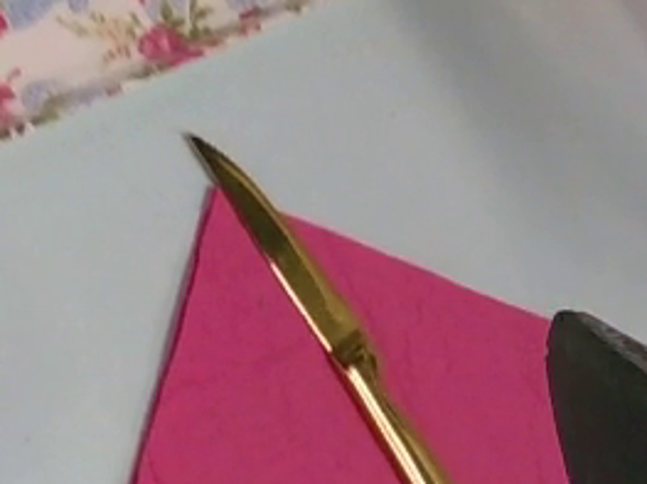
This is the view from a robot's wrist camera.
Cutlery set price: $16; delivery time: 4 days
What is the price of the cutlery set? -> The cutlery set costs $16.
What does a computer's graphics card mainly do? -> It mainly processes and produces the images shown on the screen.
Measured from the camera, is the gold knife at <343, 355> farther than the spot at pixel <522, 288>? -> no
Depth estimate for the spot at pixel <183, 305>, please. -> roughly 359 mm
Depth reading at the spot at pixel <210, 190>? -> roughly 375 mm
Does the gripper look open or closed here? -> It looks open.
Is the spot at pixel <92, 266> farther from the camera than the spot at pixel <461, 20>? -> no
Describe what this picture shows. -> A gold-colored knife lies across a bright pink napkin on a pale blue surface, with a floral pattern in the top left corner and a dark gripper finger at the right edge.
